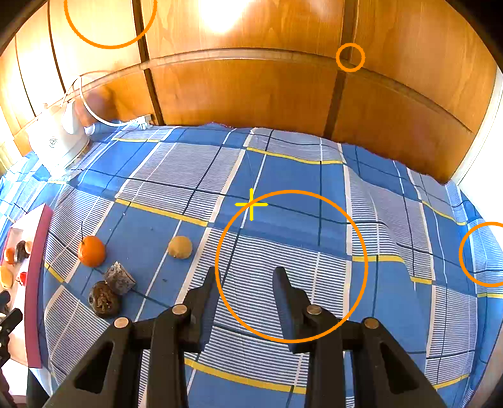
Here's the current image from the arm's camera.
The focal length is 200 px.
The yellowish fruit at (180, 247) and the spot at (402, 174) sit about 41.3 cm from each other.
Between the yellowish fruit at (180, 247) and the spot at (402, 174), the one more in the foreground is the yellowish fruit at (180, 247).
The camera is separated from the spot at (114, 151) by 34.2 cm.
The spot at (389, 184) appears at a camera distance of 29.0 cm.
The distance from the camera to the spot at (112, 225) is 23.1 cm.
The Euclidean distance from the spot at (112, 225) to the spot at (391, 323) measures 38.3 cm.
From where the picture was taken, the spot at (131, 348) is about 5.0 cm away.
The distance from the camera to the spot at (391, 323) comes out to 14.7 cm.
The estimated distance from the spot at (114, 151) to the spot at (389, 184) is 55.1 cm.
